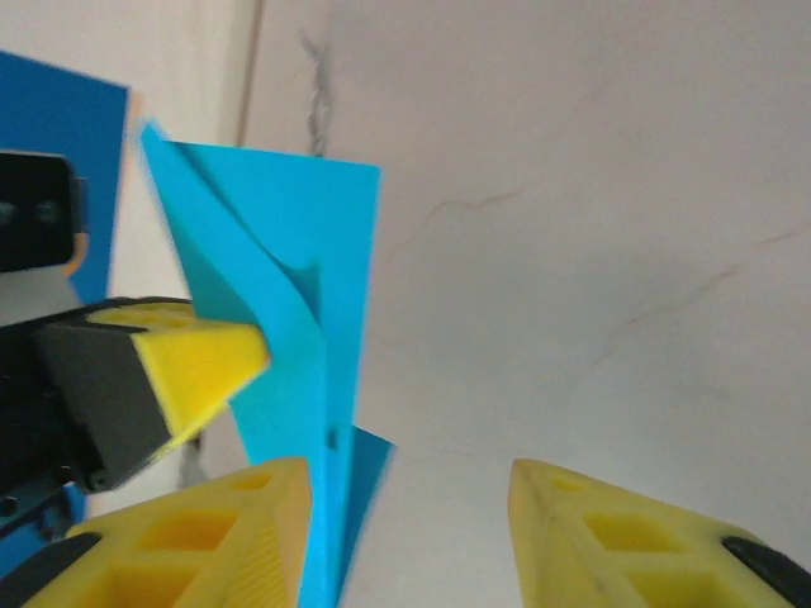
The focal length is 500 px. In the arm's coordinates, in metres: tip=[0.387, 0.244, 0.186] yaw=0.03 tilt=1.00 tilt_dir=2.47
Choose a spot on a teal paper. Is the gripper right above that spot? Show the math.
Teal paper: pixel (271, 228)
Going straight down, the gripper lands at: (730, 417)
Error right in the image ≈ -0.078 m
Error up in the image ≈ 0.065 m
Image right, in the arm's axes = (cos(yaw), sin(yaw)) = (cos(0.03), sin(0.03)) = (1.000, 0.030)
Image up, in the arm's axes = (-sin(yaw), cos(yaw)) = (-0.030, 1.000)
Move = error right × image right + error up × image up = -0.078 × (1.000, 0.030) + 0.065 × (-0.030, 1.000) = (-0.080, 0.063) m
Target = tip + move = (0.387, 0.244) + (-0.080, 0.063) = (0.307, 0.307) m
Distance to move = √((-0.080)² + 0.063²) = 0.102 m
Lined up (within 0.02 m)? 0.102 ≥ 0.02, so no
